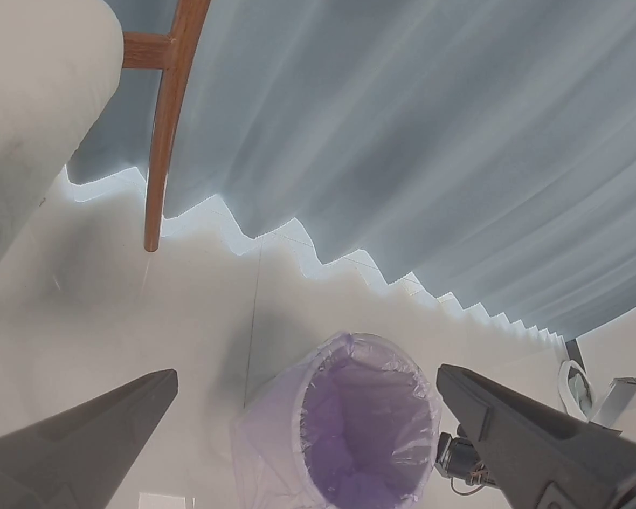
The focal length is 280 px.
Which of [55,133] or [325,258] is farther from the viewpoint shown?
[325,258]

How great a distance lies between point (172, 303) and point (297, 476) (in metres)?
0.350

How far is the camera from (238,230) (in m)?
0.600

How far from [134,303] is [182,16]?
0.426 m

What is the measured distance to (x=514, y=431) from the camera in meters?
0.054

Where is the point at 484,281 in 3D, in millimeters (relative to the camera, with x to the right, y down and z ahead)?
(507, 86, 783)

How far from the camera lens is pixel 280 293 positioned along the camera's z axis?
58.7 centimetres

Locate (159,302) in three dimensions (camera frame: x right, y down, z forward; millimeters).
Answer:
(-274, 86, 441)

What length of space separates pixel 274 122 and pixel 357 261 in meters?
0.462

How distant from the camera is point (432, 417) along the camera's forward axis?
34.4cm

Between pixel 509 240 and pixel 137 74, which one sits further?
pixel 509 240

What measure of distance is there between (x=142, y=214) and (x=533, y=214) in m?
0.850

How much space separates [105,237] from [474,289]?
973mm

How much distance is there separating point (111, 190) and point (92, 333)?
0.289 meters

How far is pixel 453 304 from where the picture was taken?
932mm

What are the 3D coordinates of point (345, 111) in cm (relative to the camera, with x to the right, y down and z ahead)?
(3.7, -18.6, 33.7)

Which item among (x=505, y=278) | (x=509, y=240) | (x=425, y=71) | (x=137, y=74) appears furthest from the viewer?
(x=505, y=278)

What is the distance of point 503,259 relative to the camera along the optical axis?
0.668m

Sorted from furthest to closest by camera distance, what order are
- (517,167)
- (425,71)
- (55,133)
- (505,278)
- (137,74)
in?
(505,278) > (517,167) > (425,71) > (137,74) > (55,133)

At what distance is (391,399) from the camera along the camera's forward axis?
14.13 inches

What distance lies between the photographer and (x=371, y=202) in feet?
1.676

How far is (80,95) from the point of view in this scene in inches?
3.39
